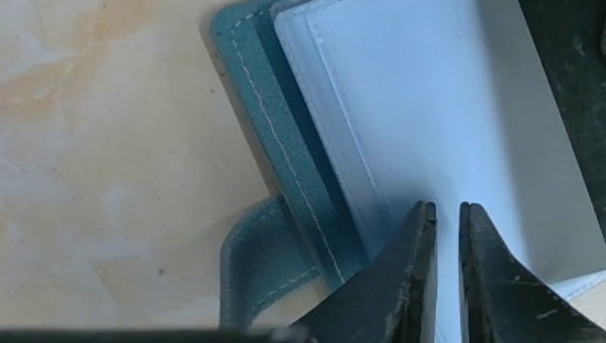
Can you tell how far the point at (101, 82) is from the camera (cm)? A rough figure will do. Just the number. 14
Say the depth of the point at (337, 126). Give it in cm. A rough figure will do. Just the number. 14
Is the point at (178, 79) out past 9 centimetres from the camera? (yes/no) Yes.
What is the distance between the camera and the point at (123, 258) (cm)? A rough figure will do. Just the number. 14
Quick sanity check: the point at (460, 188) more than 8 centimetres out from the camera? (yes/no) Yes.
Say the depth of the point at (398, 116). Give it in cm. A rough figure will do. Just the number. 15
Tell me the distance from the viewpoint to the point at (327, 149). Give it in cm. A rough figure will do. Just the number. 14
